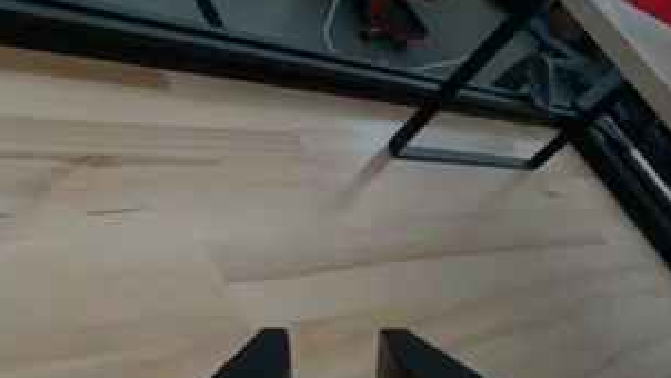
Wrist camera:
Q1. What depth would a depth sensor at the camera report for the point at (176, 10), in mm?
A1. 2118

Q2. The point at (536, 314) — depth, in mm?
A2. 462

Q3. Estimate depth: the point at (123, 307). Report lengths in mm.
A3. 260

